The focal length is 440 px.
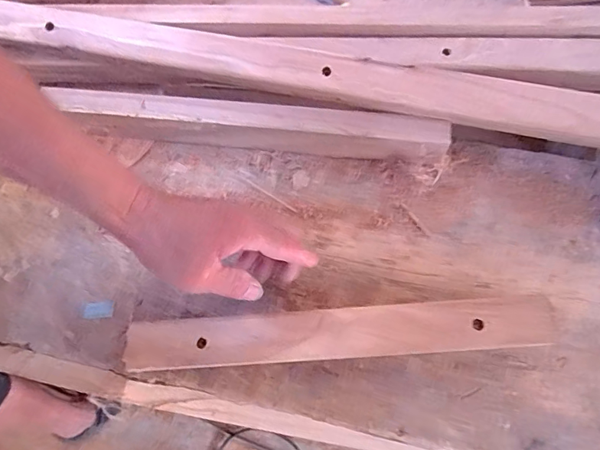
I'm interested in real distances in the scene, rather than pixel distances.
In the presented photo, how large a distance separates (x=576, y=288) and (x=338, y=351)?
232 mm

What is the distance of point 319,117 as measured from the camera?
1.487ft

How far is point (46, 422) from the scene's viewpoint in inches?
34.56

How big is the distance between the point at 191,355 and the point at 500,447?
26.7cm

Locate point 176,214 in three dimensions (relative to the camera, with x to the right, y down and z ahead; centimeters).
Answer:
(-9.2, -0.8, 32.6)

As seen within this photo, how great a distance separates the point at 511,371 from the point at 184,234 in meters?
0.301

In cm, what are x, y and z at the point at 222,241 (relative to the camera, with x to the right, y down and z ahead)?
(-5.7, 1.2, 32.5)

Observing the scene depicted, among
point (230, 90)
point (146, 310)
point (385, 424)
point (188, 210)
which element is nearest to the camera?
point (188, 210)

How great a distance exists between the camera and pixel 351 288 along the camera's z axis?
418 mm

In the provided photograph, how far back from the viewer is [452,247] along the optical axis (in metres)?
0.425

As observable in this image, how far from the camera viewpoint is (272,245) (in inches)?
13.48

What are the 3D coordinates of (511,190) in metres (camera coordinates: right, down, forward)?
(0.218, -0.036, 0.449)

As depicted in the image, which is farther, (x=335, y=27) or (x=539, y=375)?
(x=335, y=27)

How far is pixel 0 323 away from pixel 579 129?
1.922ft

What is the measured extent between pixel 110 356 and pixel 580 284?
1.451 feet

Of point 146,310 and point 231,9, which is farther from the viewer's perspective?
point 231,9

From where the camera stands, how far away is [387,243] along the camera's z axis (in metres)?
0.432

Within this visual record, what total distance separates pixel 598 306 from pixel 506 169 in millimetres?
157

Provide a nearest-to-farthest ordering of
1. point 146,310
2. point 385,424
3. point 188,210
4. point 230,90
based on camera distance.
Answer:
point 188,210
point 385,424
point 146,310
point 230,90

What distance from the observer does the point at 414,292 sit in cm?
41.1

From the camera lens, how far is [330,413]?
1.237ft

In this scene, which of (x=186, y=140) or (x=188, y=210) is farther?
(x=186, y=140)

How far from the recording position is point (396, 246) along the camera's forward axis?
43.0 cm
